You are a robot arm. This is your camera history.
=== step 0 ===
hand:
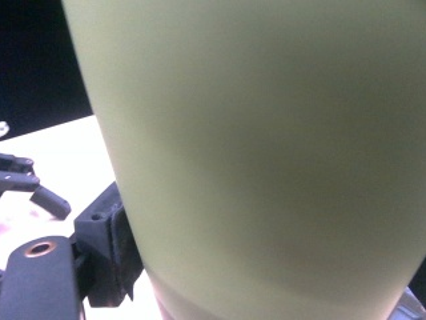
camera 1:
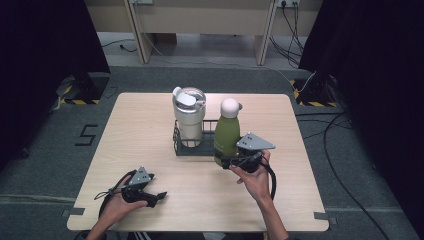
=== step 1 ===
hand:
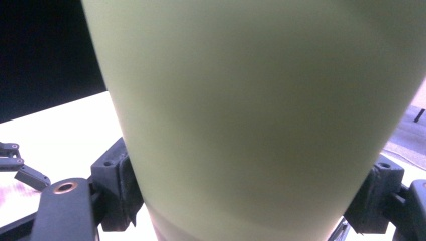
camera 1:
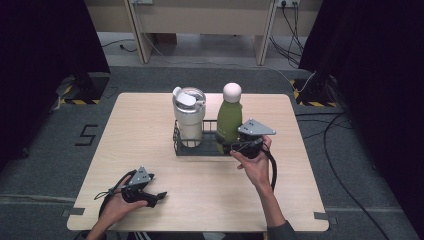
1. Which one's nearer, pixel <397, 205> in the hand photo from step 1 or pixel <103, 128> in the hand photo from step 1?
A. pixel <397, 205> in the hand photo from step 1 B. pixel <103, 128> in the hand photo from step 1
A.
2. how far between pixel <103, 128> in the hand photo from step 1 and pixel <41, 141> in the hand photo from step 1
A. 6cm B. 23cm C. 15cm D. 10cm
D.
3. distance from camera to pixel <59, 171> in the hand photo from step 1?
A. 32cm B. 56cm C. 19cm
A.
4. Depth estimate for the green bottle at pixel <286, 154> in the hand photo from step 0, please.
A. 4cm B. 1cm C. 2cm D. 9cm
A.
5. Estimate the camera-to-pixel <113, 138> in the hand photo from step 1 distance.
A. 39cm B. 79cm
A.
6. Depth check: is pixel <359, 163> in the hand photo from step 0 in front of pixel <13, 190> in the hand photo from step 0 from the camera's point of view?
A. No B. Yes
B.
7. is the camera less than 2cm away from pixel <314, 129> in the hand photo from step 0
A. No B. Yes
A.
